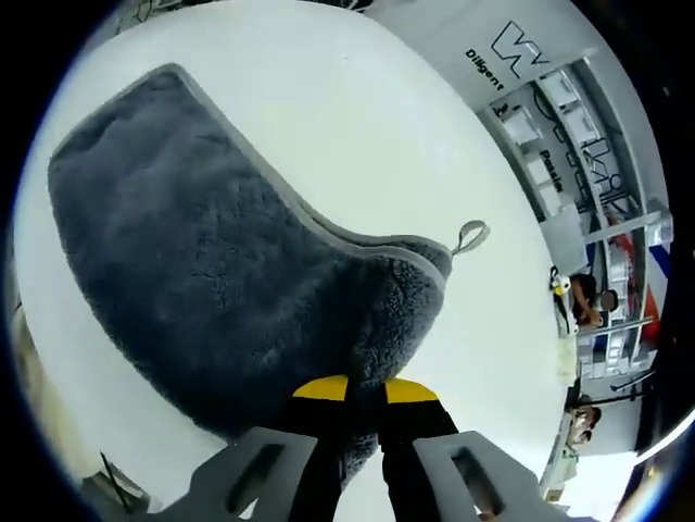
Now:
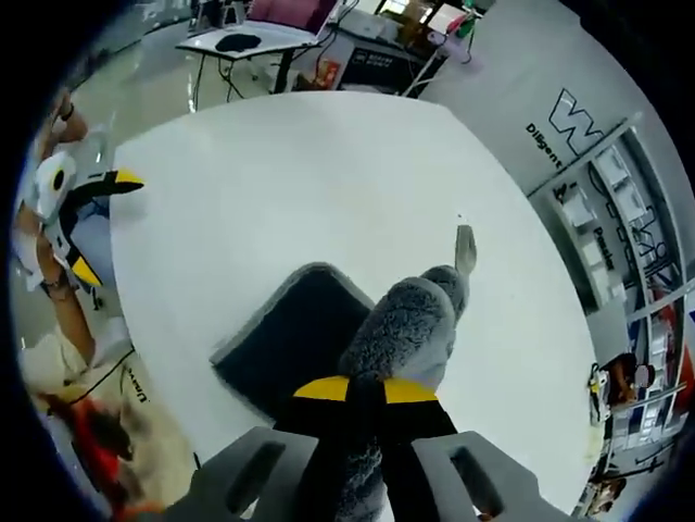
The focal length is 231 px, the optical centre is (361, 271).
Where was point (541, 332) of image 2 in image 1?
[476, 189]
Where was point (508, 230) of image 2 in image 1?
[419, 89]
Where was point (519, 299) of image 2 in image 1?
[435, 140]
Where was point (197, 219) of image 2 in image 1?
out of view
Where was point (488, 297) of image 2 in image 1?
[379, 117]
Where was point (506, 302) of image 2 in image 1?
[412, 133]
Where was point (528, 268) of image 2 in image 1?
[448, 125]
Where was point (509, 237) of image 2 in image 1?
[419, 93]
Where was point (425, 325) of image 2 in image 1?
moved
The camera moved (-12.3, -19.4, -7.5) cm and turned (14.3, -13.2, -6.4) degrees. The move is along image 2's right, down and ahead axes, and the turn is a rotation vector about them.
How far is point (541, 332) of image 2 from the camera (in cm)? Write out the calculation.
In image 1: (476, 189)
Lens distortion: too large to triangulate
Depth by eye ~ 44.3 cm
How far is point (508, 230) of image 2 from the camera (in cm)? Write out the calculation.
In image 1: (419, 89)
Lens distortion: too large to triangulate
Depth by eye ~ 53.9 cm
